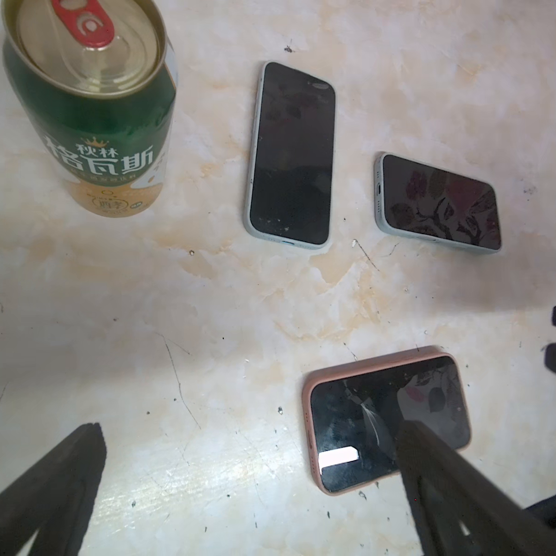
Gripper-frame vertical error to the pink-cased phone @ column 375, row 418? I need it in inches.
down 4.7
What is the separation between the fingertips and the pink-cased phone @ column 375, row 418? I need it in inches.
7.4
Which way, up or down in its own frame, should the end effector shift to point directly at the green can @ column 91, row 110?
up
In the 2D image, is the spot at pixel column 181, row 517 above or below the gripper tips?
below
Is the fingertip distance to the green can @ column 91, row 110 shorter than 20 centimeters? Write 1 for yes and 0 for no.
1
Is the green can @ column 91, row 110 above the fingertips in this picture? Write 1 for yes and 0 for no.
1
